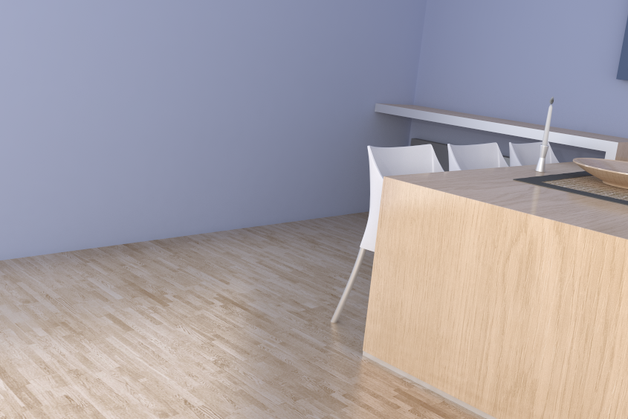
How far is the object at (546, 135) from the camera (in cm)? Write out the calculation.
Endpoints: (553, 98), (538, 171)
True size ~ 34.6 cm
Size in the image = sqrt((553 - 538)**2 + (171 - 98)**2) = 75 px
Focal length ~ 660 px
Depth = focal length * true size / size in the image = 660 * 34.6 / 75 = 304.5 cm
